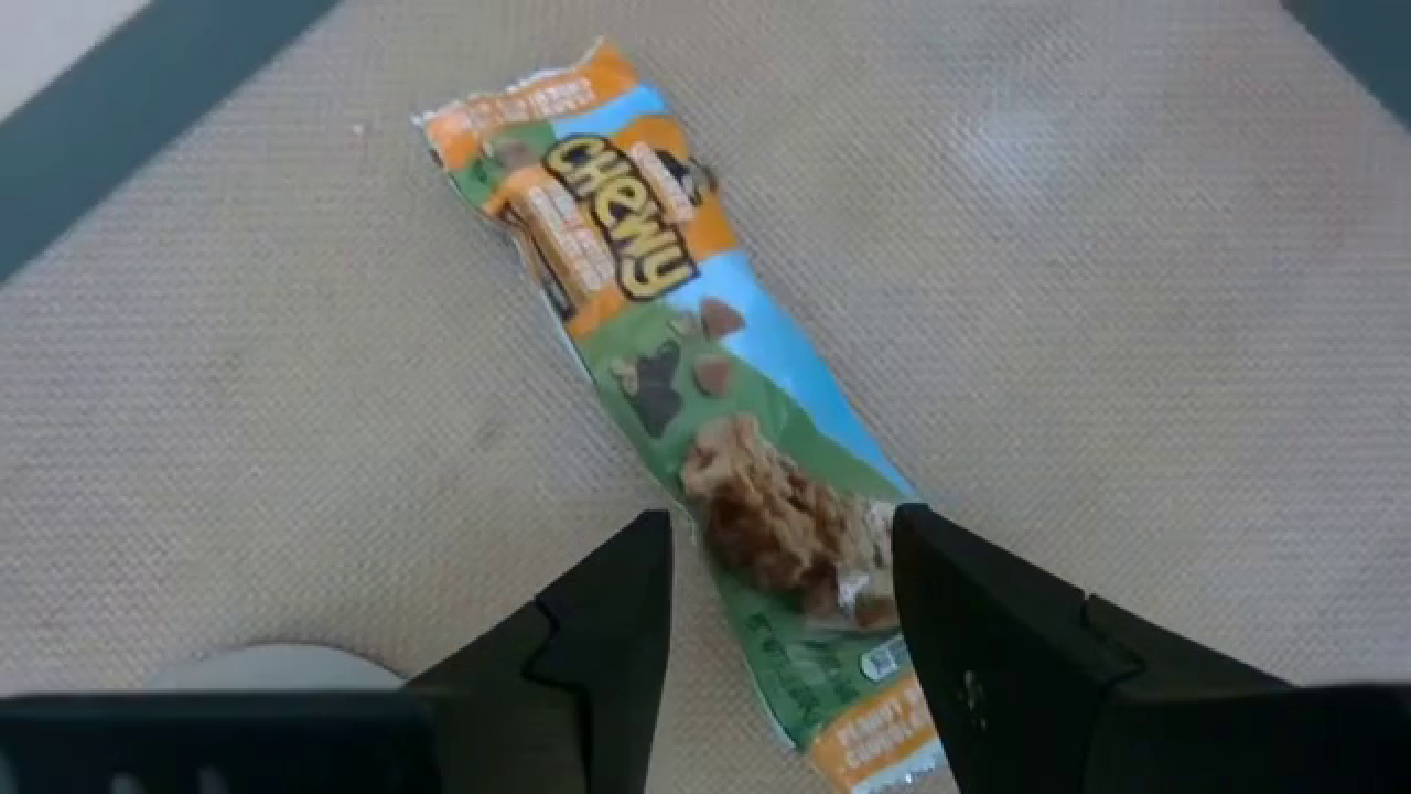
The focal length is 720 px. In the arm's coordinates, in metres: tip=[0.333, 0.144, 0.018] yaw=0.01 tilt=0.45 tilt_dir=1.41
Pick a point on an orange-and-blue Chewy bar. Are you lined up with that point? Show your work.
Orange-and-blue Chewy bar: at (706, 417)
Where the gripper would land: (772, 526)
Error right in the picture ≈ -0.010 m
Error up in the picture ≈ 0.017 m
Picture right, in the arm's axes = (cos(yaw), sin(yaw)) = (cos(0.01), sin(0.01)) = (1.000, 0.010)
Picture up, in the arm's axes = (-sin(yaw), cos(yaw)) = (-0.010, 1.000)
Move = error right · picture right + error up · picture up = -0.010 · (1.000, 0.010) + 0.017 · (-0.010, 1.000) = (-0.010, 0.017) m
New position = tip + move = (0.333, 0.144) + (-0.010, 0.017) = (0.323, 0.161) m
Length of the move = √((-0.010)² + 0.017²) = 0.01972 m
Lined up (within 0.02 m)? 0.01972 < 0.02, so yes
